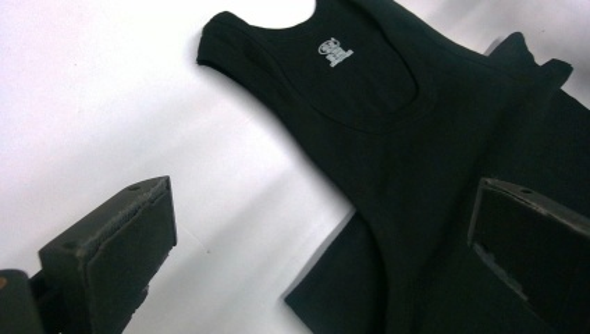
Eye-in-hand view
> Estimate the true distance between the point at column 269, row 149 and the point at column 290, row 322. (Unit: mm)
110
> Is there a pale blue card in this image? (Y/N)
N.
